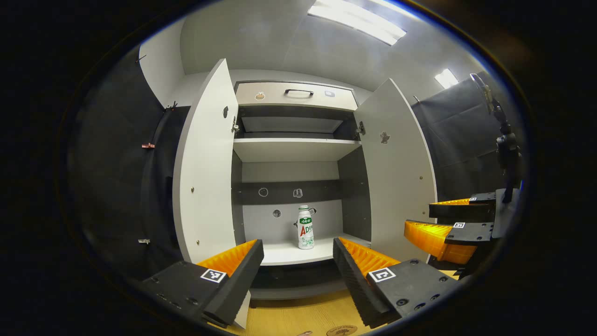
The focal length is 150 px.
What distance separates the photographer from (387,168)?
409 mm

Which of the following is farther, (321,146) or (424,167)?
(321,146)

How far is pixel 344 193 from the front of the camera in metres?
0.716

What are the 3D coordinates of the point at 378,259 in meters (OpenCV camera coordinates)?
(0.065, 0.082, 0.088)

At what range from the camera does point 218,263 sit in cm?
8.7

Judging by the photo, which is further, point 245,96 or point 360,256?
point 245,96

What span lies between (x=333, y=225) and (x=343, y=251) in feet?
2.200

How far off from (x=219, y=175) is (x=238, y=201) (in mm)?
264

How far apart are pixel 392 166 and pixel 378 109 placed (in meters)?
0.225

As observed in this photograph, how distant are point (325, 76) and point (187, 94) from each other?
66.97 inches

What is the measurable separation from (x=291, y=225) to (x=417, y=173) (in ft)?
1.952

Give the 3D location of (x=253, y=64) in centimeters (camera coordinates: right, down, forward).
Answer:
(-52.4, -142.2, 126.7)

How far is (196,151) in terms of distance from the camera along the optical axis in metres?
0.214

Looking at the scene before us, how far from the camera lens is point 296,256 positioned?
43.8 centimetres

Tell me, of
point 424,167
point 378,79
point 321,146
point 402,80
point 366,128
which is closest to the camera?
point 424,167

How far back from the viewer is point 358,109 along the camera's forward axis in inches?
20.87

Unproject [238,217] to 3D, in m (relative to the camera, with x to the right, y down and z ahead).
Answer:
(-0.236, 0.211, 0.538)

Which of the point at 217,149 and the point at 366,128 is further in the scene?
the point at 366,128

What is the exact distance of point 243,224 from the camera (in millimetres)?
636

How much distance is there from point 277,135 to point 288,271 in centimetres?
82.5

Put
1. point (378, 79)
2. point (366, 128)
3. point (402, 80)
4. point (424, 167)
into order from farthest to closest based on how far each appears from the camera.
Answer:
point (378, 79) > point (402, 80) > point (366, 128) > point (424, 167)

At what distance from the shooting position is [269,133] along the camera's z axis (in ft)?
2.483

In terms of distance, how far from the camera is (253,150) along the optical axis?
1.871ft
